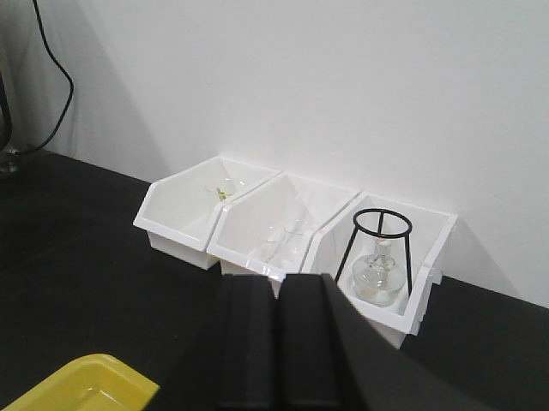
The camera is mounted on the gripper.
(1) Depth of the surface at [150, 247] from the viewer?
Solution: I'd say 76.6 centimeters.
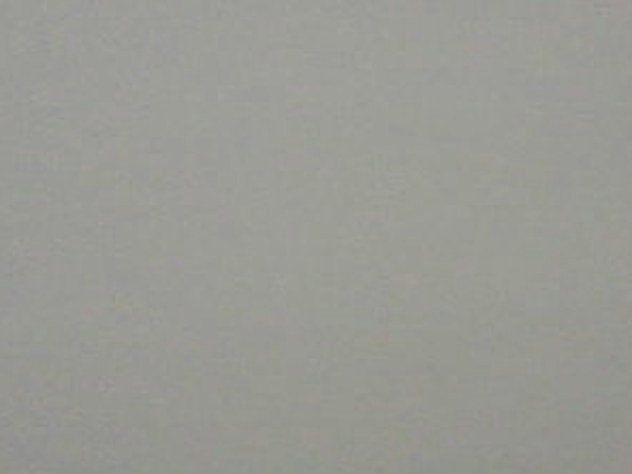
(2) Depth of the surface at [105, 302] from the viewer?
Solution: I'd say 74.2 centimeters.
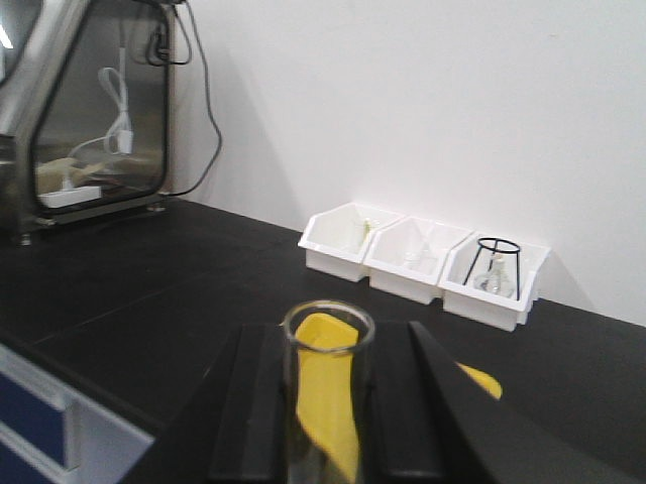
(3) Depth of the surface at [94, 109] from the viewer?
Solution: I'd say 117.6 centimeters.
